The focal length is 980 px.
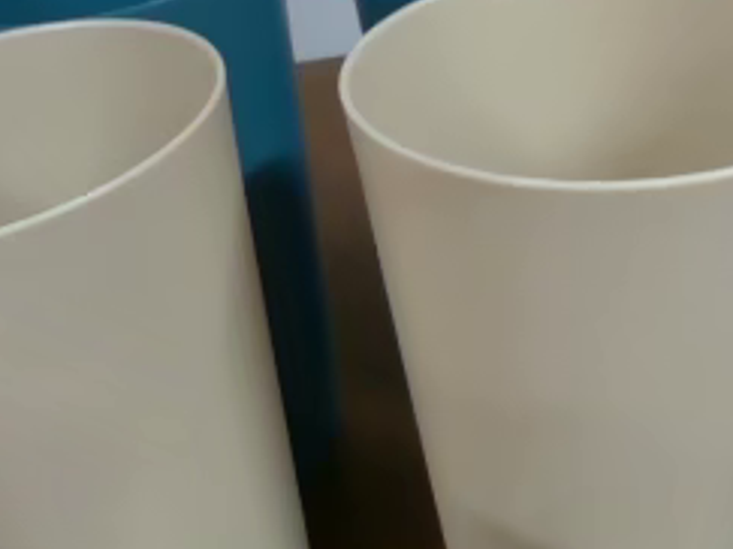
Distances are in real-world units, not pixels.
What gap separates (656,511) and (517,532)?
0.091 ft

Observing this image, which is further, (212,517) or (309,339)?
(309,339)

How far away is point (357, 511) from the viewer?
0.306m

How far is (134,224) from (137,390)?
0.031m

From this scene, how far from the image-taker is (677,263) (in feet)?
0.441

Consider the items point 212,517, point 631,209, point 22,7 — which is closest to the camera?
point 631,209

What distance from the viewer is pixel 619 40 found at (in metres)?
0.199

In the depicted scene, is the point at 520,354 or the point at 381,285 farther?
the point at 381,285

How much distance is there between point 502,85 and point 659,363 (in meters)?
0.077

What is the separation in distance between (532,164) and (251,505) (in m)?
0.093

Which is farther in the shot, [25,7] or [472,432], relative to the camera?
[25,7]

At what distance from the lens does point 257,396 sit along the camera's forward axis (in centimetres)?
19.6

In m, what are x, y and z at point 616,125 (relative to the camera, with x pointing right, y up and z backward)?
(0.053, 0.032, -0.208)

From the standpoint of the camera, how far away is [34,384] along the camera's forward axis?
0.514 feet

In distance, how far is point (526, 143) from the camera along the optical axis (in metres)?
0.209

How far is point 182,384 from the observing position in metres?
0.173

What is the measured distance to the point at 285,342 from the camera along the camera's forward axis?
0.286m

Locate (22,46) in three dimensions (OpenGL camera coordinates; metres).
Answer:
(-0.074, 0.049, -0.210)

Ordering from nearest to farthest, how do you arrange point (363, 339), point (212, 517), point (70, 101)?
1. point (212, 517)
2. point (70, 101)
3. point (363, 339)

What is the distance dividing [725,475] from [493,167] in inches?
3.09

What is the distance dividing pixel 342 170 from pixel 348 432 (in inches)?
7.21

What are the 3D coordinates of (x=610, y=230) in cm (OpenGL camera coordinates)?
(3.3, 0.6, -13.2)

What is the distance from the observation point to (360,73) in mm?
169
